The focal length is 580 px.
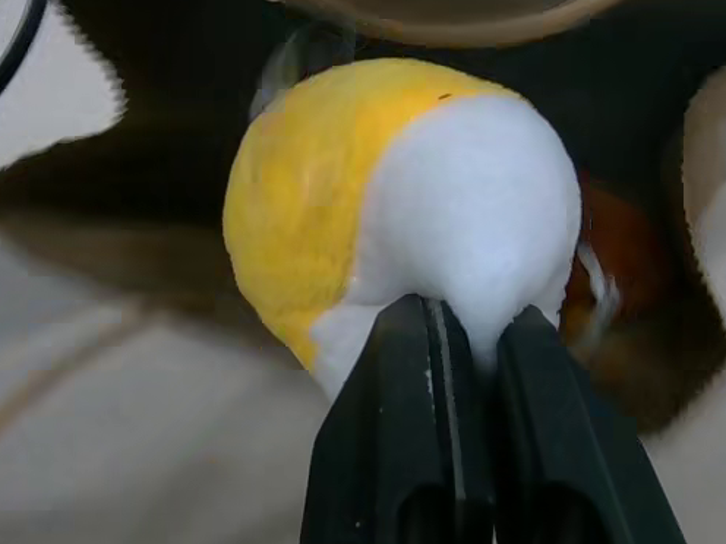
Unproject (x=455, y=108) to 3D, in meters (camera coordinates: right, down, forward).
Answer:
(0.015, -0.026, 0.090)

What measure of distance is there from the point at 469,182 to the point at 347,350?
3.7cm

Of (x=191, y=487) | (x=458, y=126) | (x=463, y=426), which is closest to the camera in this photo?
(x=463, y=426)

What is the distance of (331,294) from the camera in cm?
10.3

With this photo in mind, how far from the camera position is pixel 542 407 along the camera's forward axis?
0.064m

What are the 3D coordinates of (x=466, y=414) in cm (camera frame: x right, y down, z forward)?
(1.1, 1.6, 6.4)

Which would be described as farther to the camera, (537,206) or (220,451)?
(220,451)

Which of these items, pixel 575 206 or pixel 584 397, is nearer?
pixel 584 397

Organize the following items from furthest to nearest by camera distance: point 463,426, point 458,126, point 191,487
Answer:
point 191,487
point 458,126
point 463,426

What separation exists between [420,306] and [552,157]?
0.031 metres

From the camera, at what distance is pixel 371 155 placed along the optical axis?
9.3cm

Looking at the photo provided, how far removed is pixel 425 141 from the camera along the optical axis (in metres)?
0.087

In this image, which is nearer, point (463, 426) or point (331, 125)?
point (463, 426)

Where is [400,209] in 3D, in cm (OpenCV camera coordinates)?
(0.6, -0.9, 8.7)

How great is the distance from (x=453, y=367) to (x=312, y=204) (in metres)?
0.045

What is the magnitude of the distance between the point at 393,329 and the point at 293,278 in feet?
0.126

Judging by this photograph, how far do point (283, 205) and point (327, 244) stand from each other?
1.3cm

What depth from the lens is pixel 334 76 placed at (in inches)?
4.36

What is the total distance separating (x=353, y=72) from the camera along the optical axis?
0.110 meters

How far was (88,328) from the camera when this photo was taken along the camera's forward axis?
23.2cm

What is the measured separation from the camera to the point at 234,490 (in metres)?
0.184

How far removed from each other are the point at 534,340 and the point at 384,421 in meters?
0.023

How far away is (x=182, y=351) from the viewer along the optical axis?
8.63 inches
